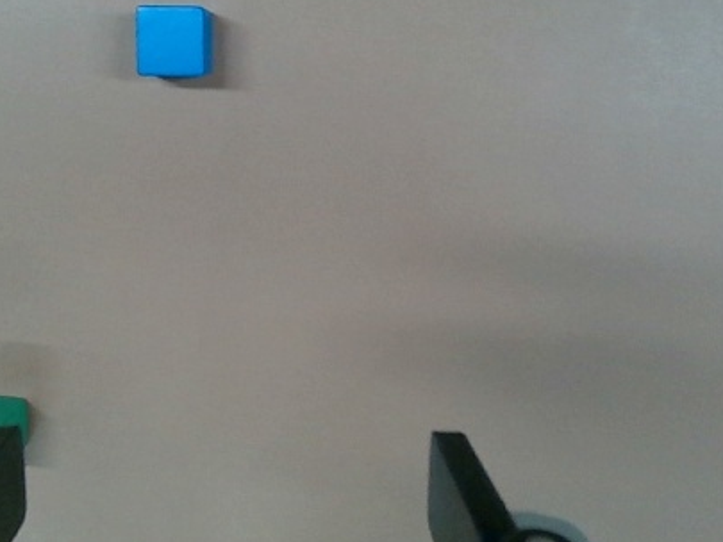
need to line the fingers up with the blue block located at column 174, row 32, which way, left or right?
left
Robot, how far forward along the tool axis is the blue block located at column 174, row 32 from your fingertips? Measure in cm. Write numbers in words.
thirty-five centimetres
